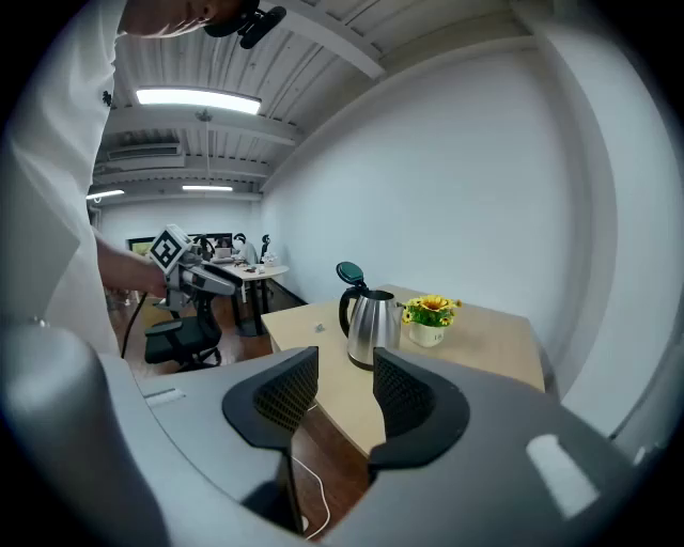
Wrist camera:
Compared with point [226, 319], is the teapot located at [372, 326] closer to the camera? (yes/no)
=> Yes
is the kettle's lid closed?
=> no, it's open
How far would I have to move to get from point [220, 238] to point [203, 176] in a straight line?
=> 7.2 feet
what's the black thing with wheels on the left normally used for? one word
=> sitting
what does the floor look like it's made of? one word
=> wood
